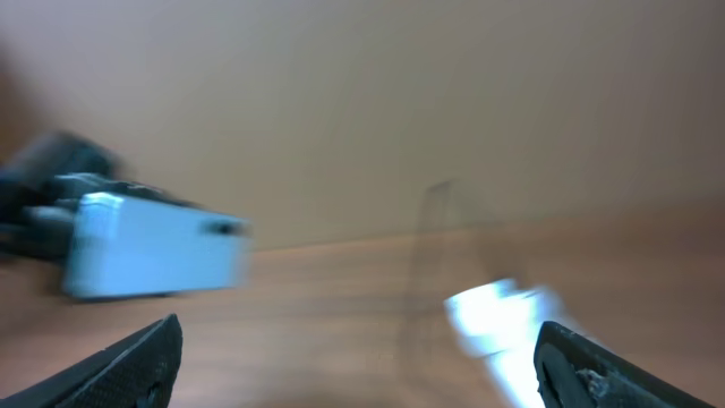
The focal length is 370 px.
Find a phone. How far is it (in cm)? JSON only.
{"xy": [152, 247], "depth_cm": 27.4}
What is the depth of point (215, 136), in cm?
73.5
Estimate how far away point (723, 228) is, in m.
0.43
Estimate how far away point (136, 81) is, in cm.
74.2
